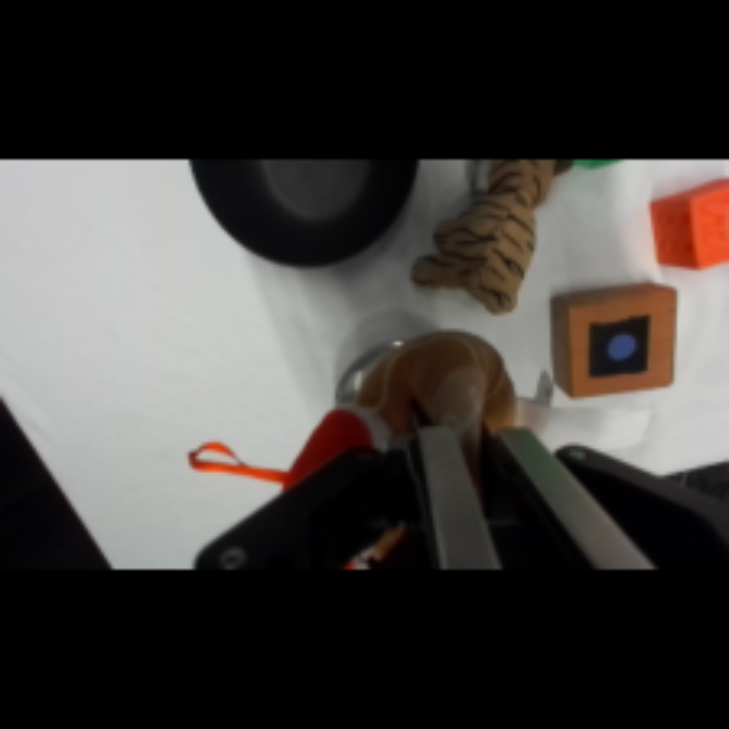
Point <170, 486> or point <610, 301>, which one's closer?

Point <610, 301>

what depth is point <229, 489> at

471 mm

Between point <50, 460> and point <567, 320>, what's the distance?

592 mm

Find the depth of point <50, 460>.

474 mm

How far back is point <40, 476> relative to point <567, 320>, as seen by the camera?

154 mm

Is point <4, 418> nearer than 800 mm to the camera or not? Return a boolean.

True

